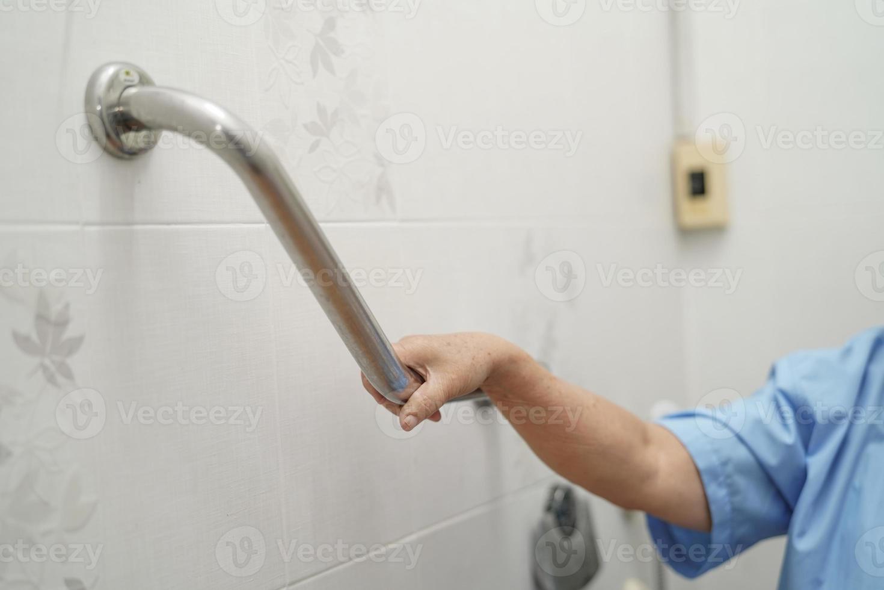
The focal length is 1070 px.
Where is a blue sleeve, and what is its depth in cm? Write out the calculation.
Position in the image: (740, 473)
Opposite edges: (688, 576), (795, 358)
Size in the image = sqrt((795 - 688)^2 + (576 - 358)^2) = 243 px
Actual size: about 26.3 cm
Depth = focal length * actual size / size in the image = 1070 * 26.3 / 243 = 115.8 cm
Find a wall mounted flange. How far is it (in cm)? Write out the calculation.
Position in the image: (110, 112)
Opposite edges: (107, 64), (127, 158)
Size in the image = sqrt((127 - 107)^2 + (158 - 64)^2) = 96 px
Actual size: about 7.5 cm
Depth = focal length * actual size / size in the image = 1070 * 7.5 / 96 = 83.6 cm
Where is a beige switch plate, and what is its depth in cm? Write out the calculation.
Position in the image: (699, 203)
Opposite edges: (685, 139), (709, 228)
Size in the image = sqrt((709 - 685)^2 + (228 - 139)^2) = 92 px
Actual size: about 12.9 cm
Depth = focal length * actual size / size in the image = 1070 * 12.9 / 92 = 150.0 cm
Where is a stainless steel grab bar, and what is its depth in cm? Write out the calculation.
Position in the image: (270, 186)
Opposite edges: (103, 66), (460, 399)
Size in the image = sqrt((460 - 103)^2 + (399 - 66)^2) = 488 px
Actual size: about 37.1 cm
Depth = focal length * actual size / size in the image = 1070 * 37.1 / 488 = 81.3 cm
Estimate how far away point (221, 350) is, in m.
0.909
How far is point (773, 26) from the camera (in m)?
1.452
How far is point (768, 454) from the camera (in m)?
1.150
